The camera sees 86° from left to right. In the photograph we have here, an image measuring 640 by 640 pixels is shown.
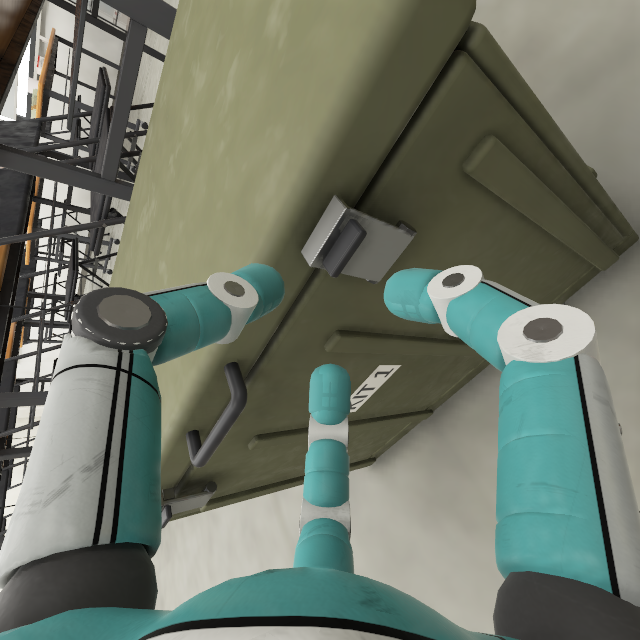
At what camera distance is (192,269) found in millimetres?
294

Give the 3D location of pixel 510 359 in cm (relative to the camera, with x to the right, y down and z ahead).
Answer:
(4.1, 0.8, 7.3)

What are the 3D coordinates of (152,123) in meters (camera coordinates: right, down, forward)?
(-0.232, -0.272, 0.472)

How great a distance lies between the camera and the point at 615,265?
450 mm

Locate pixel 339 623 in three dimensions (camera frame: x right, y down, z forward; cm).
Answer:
(0.1, 2.1, 2.4)

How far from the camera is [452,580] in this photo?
58.0cm

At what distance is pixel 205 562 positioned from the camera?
1.324 m

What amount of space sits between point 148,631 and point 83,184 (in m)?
0.850

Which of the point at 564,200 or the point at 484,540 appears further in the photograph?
the point at 484,540

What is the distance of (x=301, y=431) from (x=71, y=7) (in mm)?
2327

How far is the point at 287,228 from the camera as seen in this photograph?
0.197 m

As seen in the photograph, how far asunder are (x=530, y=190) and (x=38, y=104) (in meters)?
3.458

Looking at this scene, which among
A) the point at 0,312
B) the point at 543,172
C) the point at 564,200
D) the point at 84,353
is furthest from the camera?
the point at 0,312

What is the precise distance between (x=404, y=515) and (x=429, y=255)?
586 mm

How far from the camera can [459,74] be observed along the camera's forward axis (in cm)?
17.3

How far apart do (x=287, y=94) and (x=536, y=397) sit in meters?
0.204

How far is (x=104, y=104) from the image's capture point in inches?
57.18

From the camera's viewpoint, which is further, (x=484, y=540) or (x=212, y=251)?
(x=484, y=540)

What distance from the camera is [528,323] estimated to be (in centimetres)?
7.4

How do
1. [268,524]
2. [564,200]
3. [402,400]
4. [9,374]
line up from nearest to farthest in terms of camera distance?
[564,200], [402,400], [268,524], [9,374]

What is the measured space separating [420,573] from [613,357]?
19.53 inches

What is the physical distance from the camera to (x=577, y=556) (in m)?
0.043

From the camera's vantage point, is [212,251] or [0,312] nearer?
[212,251]
